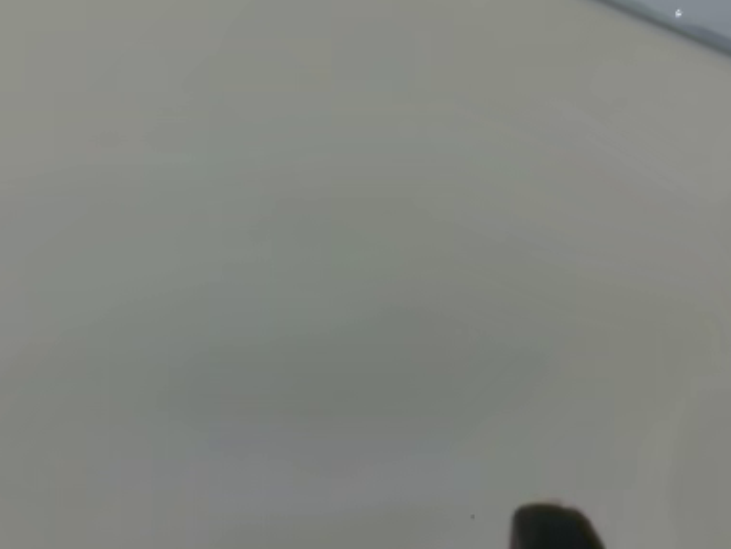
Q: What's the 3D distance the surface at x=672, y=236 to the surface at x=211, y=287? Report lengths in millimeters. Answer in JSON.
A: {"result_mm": 209}
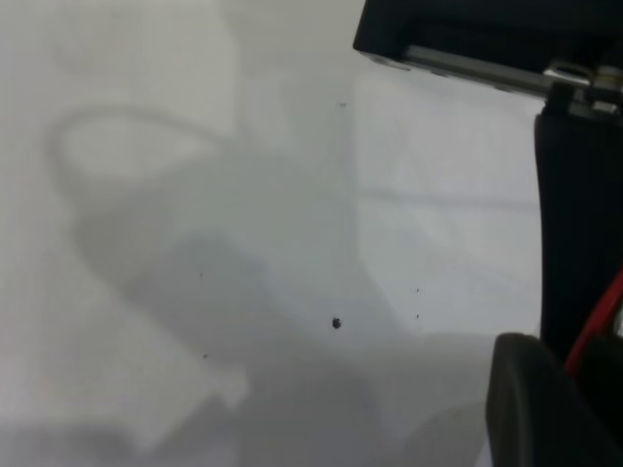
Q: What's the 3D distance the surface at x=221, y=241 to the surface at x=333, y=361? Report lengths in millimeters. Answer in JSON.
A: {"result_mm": 72}
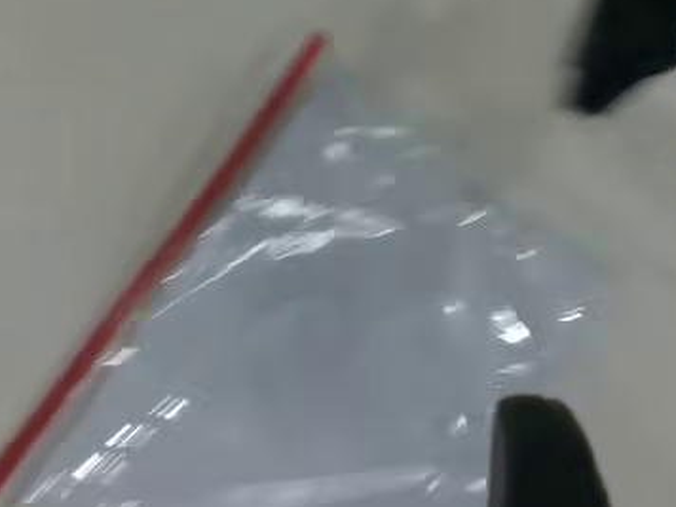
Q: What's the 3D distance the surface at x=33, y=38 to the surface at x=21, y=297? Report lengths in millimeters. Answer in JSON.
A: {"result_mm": 130}
